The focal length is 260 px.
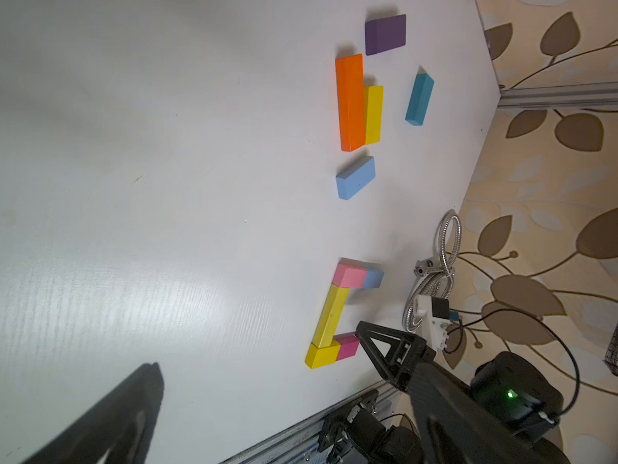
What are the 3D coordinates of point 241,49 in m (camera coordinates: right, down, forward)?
(-0.054, -0.135, 0.199)

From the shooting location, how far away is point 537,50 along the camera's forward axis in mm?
558

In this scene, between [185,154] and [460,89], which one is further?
[460,89]

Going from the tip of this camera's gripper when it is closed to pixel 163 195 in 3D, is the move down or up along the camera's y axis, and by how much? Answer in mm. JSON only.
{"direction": "up", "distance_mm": 76}

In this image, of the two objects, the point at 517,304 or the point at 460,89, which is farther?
the point at 517,304

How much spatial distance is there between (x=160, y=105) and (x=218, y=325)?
0.625 feet

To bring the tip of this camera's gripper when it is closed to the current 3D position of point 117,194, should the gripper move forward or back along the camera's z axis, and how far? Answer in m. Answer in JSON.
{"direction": "forward", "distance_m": 0.070}

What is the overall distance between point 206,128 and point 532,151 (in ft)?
2.627

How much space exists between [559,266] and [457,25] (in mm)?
534

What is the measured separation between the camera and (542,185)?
66.4cm

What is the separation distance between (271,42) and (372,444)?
60.0 cm

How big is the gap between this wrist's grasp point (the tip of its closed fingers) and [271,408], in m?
0.320

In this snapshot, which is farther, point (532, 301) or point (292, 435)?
point (532, 301)

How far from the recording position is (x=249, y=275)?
0.266 meters

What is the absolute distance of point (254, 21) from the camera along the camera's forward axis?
0.200 metres

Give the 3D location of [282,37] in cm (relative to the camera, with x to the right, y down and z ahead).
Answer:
(-2.4, -15.7, 22.2)

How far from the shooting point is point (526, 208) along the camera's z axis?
2.215 ft

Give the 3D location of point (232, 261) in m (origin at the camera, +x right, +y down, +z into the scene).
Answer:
(-0.075, 0.027, 0.246)

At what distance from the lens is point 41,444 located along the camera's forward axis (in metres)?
0.171

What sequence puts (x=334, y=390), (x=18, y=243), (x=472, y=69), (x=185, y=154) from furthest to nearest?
(x=472, y=69)
(x=334, y=390)
(x=185, y=154)
(x=18, y=243)

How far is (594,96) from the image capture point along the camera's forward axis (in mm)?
609

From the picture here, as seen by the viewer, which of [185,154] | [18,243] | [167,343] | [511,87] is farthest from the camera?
[511,87]

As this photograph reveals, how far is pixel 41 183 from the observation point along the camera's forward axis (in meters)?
0.138

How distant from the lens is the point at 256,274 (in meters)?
0.272

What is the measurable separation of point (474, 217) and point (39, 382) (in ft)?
2.839

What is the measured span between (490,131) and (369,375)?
67.4 centimetres

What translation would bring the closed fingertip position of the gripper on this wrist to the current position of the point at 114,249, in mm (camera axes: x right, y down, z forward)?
(-131, -38, 78)
